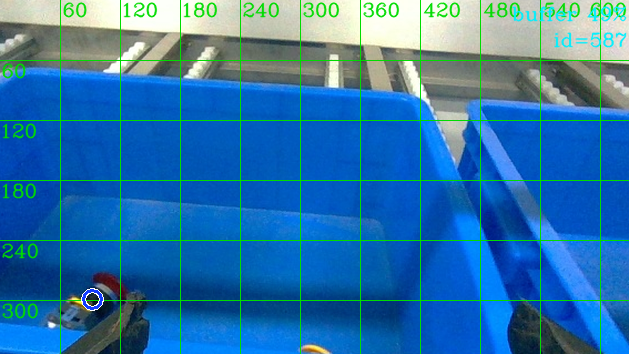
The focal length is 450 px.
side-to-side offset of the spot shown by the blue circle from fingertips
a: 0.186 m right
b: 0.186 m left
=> b
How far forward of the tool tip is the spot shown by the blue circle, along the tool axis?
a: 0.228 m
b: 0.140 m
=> a
